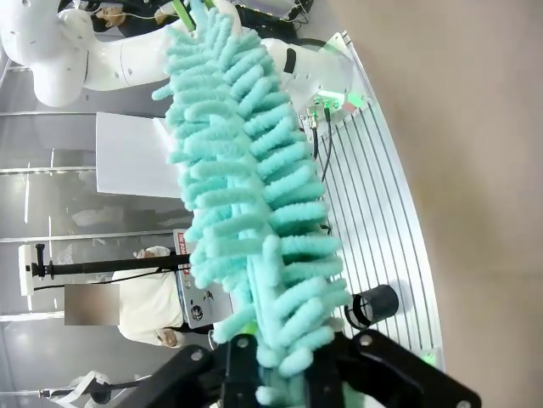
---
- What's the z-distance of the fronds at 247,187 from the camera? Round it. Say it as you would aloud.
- Eleven centimetres.
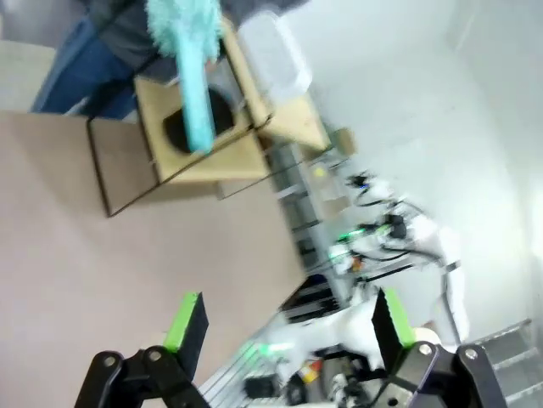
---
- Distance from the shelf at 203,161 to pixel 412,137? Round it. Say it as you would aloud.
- Three hundred seventeen centimetres.
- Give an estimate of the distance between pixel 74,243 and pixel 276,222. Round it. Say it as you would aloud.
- Seventy-nine centimetres.
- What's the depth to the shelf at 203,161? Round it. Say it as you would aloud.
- Fifty-eight centimetres.
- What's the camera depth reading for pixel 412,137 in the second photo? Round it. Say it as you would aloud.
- Three hundred fifteen centimetres.
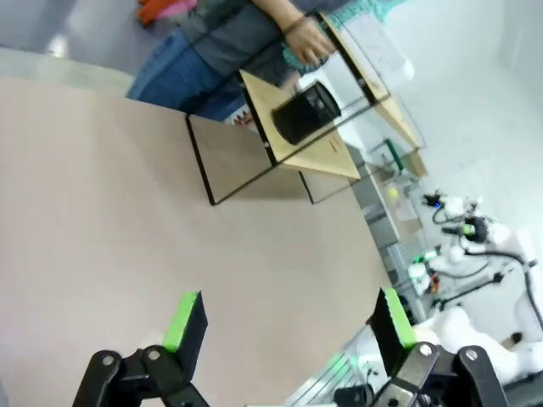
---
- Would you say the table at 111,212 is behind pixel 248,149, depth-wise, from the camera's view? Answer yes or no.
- No.
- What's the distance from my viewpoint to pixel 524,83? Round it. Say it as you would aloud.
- Two hundred thirty-three centimetres.
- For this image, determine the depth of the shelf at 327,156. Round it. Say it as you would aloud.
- Sixty-seven centimetres.
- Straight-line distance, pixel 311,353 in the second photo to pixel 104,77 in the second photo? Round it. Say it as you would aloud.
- One hundred thirteen centimetres.
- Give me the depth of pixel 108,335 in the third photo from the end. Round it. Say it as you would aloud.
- Two hundred sixteen centimetres.
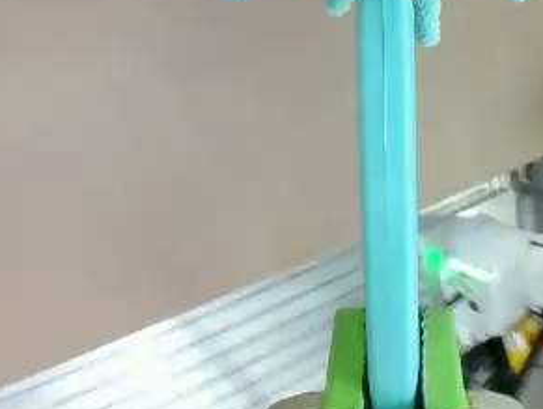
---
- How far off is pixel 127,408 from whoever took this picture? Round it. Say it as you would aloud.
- Eighty centimetres.
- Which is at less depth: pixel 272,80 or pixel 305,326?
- Pixel 272,80.
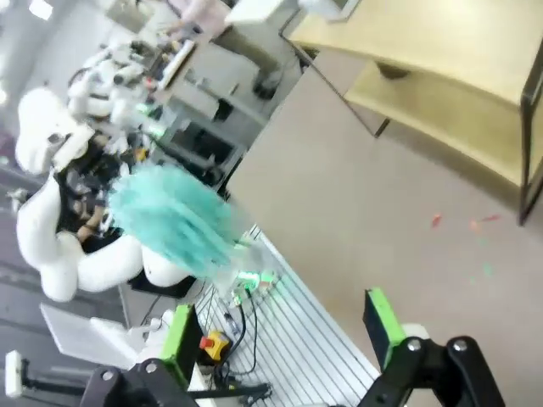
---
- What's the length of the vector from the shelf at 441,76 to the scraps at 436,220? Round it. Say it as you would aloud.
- Thirty-five centimetres.
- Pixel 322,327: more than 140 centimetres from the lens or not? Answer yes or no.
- No.
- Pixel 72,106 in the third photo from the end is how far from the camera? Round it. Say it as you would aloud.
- Thirty-nine centimetres.
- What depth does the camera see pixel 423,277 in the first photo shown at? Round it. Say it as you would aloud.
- Fifty-eight centimetres.
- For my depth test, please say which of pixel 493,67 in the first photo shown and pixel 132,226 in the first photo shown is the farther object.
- Pixel 132,226 in the first photo shown.
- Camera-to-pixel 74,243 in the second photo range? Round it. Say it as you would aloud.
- Forty-four centimetres.
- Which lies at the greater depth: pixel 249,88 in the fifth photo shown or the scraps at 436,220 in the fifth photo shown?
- Pixel 249,88 in the fifth photo shown.
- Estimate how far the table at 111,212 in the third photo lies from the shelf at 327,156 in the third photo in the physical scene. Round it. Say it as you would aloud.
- Forty-six centimetres.
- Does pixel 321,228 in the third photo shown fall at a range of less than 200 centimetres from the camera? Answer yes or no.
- Yes.
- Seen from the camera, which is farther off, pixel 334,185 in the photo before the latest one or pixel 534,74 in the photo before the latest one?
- Pixel 534,74 in the photo before the latest one.
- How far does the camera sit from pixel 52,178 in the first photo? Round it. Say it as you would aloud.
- Two hundred thirty-one centimetres.
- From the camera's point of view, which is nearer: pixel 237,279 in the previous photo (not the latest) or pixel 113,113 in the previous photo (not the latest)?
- Pixel 113,113 in the previous photo (not the latest).
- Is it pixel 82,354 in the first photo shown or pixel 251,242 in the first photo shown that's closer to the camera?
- Pixel 251,242 in the first photo shown.
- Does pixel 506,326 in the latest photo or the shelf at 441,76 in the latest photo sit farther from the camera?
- Pixel 506,326 in the latest photo.
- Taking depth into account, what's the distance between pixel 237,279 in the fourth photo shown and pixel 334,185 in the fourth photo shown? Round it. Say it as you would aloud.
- Fifteen centimetres.
